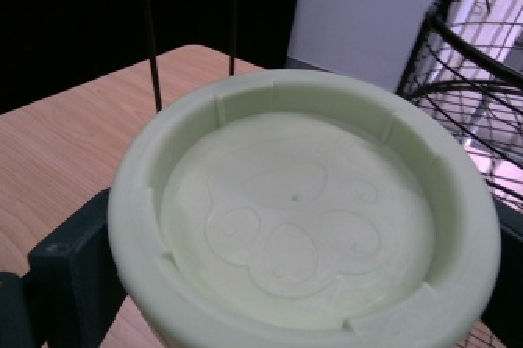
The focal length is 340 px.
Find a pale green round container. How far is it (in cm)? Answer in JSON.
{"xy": [305, 225], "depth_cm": 7.3}
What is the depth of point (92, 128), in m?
0.370
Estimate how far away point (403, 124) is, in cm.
8.1
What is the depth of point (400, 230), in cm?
7.2
